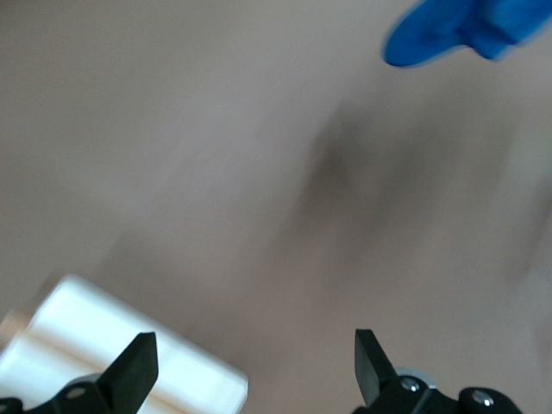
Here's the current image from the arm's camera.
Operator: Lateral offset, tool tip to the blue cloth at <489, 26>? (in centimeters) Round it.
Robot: right 19
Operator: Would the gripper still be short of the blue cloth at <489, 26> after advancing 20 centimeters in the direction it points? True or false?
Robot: False
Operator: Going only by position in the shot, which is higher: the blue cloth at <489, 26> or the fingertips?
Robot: The blue cloth at <489, 26>
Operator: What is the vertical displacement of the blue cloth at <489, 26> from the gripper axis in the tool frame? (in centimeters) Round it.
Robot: up 21
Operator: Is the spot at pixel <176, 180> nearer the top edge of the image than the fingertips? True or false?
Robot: True
